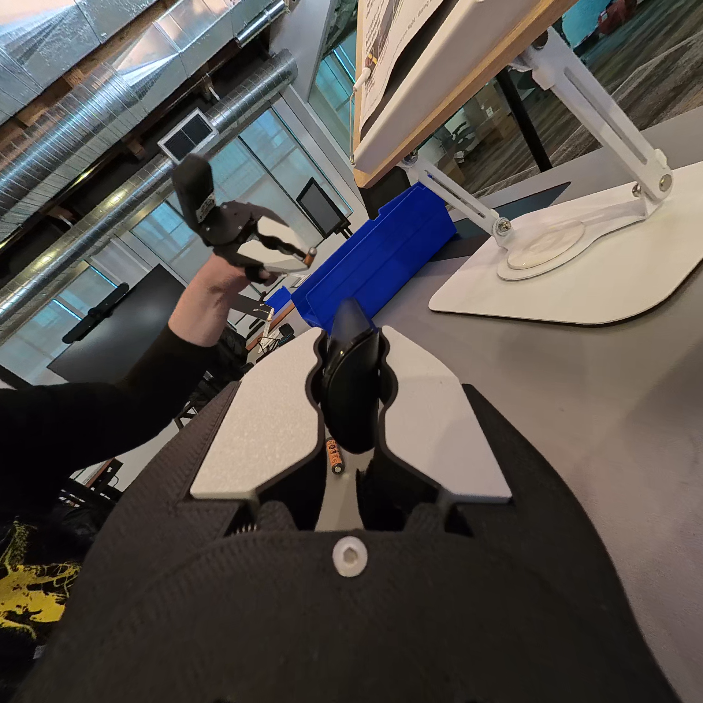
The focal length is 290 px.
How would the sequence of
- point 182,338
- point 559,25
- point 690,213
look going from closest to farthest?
point 690,213
point 182,338
point 559,25

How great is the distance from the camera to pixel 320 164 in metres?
4.89

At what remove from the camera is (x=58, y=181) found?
265.2cm

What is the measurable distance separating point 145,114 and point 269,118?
2530mm

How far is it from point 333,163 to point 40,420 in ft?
18.05

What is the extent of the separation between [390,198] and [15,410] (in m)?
1.44

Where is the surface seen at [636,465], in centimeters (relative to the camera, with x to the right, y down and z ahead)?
(11.7, 4.7, 12.2)

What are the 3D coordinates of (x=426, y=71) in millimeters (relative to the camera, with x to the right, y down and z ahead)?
(43, -160, 169)

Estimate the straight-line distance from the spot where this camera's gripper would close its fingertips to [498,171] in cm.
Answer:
437.5

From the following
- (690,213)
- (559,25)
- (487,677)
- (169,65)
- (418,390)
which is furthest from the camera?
(559,25)

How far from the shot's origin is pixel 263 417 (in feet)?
0.27

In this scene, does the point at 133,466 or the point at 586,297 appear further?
the point at 133,466

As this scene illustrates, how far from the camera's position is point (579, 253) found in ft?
0.76

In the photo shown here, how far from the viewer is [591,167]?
338 millimetres

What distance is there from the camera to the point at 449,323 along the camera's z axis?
0.999 feet

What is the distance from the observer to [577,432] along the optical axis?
146mm

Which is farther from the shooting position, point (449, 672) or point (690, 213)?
point (690, 213)

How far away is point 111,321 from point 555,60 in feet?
13.90

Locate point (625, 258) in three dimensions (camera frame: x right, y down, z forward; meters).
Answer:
(0.185, -0.063, 0.199)

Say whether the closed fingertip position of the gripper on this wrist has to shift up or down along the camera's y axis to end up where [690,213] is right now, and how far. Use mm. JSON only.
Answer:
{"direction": "up", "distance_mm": 80}

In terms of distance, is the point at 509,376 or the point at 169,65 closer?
the point at 509,376

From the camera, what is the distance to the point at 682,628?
0.09 m

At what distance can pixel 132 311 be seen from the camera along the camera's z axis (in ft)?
11.06

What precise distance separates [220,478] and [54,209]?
517.6cm

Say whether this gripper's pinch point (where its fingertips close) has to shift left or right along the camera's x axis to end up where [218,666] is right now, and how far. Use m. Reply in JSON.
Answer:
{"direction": "left", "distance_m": 0.017}

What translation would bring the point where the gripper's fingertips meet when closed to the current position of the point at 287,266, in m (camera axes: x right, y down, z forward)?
(-0.083, -0.102, 0.240)

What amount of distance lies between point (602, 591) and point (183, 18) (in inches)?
160.66
